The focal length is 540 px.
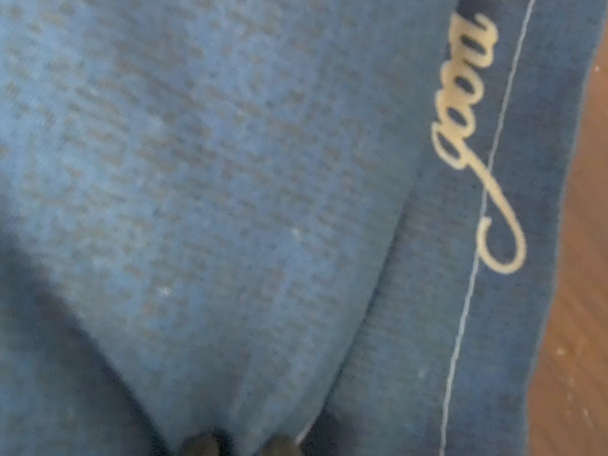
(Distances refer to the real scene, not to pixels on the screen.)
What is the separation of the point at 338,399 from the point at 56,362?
0.166 feet

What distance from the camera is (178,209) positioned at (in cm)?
7.9

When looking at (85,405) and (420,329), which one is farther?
(420,329)

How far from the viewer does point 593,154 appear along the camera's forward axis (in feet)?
0.477

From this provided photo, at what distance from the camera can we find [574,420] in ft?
0.455

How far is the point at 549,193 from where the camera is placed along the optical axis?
0.131 m

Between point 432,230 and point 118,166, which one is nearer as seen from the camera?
point 118,166

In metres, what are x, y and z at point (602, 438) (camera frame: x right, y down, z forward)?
(0.063, 0.042, 0.141)

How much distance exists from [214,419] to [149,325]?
18mm

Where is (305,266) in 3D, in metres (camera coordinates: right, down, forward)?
(-0.001, 0.005, 0.089)

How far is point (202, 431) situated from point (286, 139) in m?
0.045

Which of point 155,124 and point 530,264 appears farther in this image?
point 530,264

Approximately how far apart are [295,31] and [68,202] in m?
0.043

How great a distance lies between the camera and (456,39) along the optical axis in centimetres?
12.4

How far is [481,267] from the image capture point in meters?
0.122

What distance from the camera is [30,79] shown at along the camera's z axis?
7.0 centimetres

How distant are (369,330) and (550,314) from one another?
49mm

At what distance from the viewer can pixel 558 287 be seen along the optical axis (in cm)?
14.0

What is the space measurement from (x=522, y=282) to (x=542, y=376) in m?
0.023

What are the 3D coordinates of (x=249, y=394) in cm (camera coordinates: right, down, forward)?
(-0.9, 2.4, 8.8)

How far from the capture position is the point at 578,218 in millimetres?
143
